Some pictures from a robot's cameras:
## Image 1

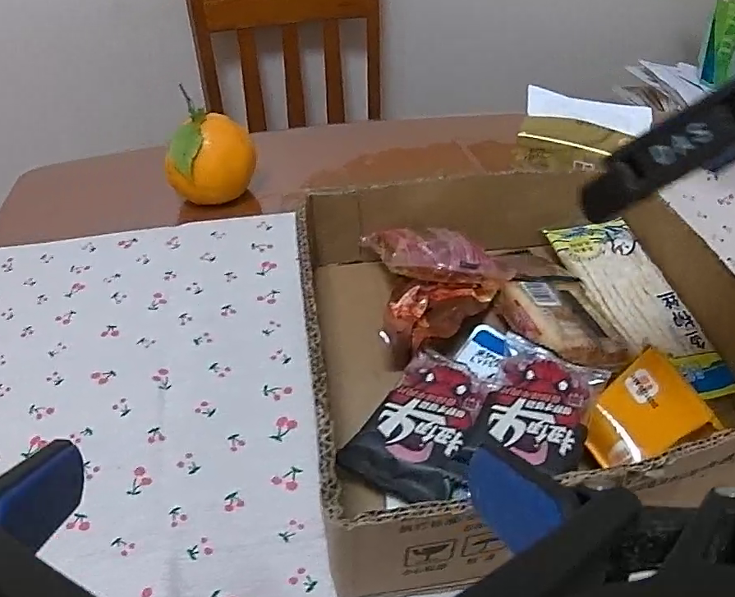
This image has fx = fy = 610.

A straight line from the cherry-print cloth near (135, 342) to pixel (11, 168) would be 1.12 m long.
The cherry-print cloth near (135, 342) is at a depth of 0.39 m.
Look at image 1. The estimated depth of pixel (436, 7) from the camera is 1.20 m.
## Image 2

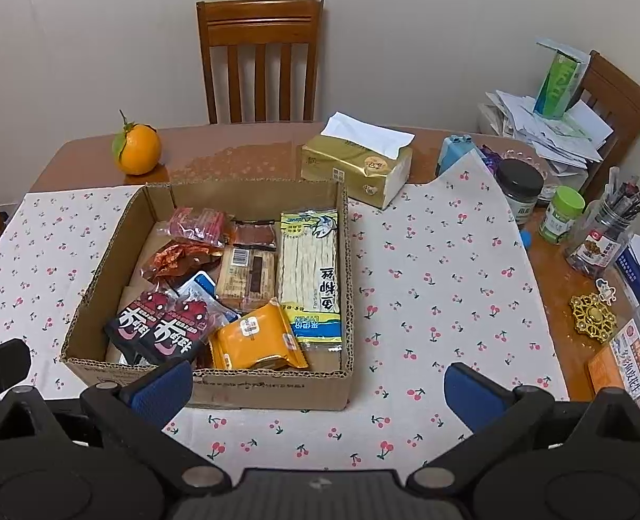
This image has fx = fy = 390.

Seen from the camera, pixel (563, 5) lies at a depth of 0.96 m.
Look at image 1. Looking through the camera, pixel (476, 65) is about 1.30 m away.
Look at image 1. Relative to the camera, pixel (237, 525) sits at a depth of 0.28 m.
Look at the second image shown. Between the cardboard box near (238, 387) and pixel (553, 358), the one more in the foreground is the cardboard box near (238, 387).
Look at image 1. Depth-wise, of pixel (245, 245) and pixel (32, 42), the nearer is pixel (245, 245).
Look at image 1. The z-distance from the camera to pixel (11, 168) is 1.22 m.
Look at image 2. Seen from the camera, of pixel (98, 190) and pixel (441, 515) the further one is pixel (98, 190).
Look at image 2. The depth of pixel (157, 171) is 0.58 m.
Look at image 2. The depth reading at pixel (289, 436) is 0.33 m.
